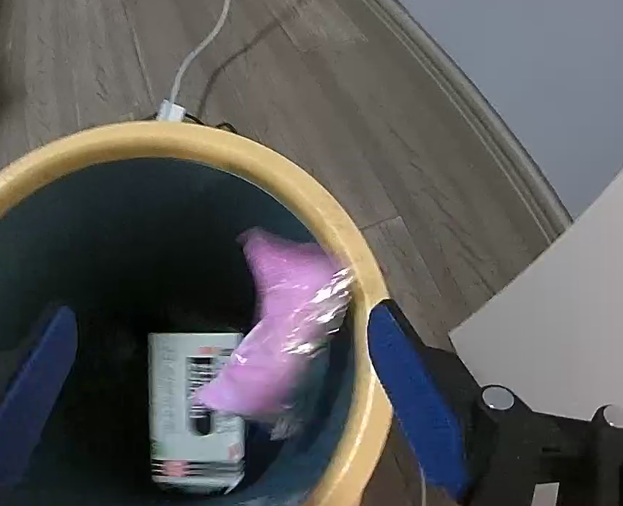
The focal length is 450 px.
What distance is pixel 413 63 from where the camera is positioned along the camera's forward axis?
598 millimetres

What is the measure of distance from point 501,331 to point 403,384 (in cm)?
29.8

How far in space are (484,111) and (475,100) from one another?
0.02 m

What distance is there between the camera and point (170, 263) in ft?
1.09

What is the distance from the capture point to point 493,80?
481 millimetres

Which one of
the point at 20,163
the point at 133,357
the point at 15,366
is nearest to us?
the point at 15,366

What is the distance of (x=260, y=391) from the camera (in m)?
0.23

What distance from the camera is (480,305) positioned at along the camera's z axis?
0.49m

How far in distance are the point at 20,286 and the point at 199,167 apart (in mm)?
144

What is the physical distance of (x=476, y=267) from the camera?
50.4cm

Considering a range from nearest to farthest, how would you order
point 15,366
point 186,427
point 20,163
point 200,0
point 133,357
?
point 15,366
point 20,163
point 186,427
point 133,357
point 200,0

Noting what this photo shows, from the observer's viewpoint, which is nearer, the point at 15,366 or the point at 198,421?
the point at 15,366

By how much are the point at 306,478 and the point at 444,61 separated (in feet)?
1.73

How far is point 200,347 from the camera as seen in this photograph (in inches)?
13.16

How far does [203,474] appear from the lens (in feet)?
0.98

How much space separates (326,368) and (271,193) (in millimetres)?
99

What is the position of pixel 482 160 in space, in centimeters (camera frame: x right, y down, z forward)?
(22.4, -11.1, 54.3)

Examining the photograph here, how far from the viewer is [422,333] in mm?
472

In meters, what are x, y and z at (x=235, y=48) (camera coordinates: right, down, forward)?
(-0.111, -0.317, 0.640)

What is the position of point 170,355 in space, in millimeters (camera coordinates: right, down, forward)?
(-104, 80, 325)

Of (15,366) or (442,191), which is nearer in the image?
(15,366)

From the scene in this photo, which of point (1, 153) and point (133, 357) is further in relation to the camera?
point (1, 153)

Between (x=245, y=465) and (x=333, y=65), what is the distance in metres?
0.55
